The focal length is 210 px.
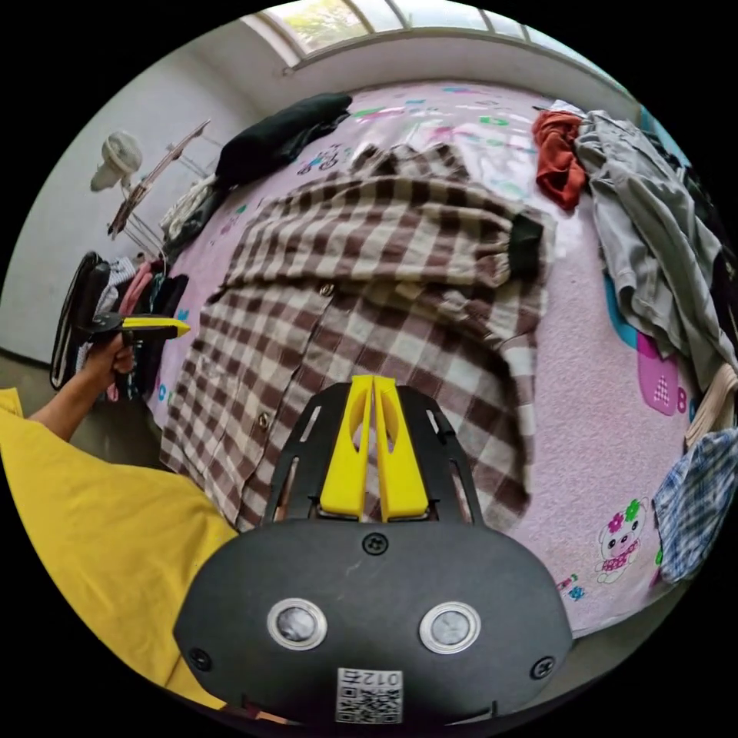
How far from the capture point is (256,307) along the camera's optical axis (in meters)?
0.290

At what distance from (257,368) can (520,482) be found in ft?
1.084

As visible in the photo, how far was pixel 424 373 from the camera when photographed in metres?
0.206

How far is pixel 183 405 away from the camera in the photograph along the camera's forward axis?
0.310 m

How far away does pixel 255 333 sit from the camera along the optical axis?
27.8 cm

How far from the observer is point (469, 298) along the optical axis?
0.204m

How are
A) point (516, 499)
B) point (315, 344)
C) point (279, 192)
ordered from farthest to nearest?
point (279, 192), point (315, 344), point (516, 499)

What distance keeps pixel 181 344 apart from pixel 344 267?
18.75 inches

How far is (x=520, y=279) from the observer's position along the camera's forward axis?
0.192 metres

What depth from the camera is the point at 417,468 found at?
6.8cm

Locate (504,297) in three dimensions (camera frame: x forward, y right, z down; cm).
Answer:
(19.6, 14.5, -8.4)

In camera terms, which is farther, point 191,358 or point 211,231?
point 211,231

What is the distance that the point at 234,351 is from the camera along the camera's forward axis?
0.288 m

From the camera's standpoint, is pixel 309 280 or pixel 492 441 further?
pixel 309 280

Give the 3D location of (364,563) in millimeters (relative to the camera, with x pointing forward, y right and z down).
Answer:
(39, -1, 43)

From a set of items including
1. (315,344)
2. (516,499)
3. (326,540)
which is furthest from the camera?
(315,344)

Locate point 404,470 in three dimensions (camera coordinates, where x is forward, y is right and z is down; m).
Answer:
(0.068, 0.012, 0.032)

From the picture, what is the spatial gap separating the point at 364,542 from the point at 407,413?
56mm

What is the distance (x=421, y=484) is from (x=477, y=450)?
0.151 m

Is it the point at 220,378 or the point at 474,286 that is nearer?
the point at 474,286

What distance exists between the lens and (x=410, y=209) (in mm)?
235

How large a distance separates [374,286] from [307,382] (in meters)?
0.133

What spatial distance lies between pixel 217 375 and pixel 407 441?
331 millimetres
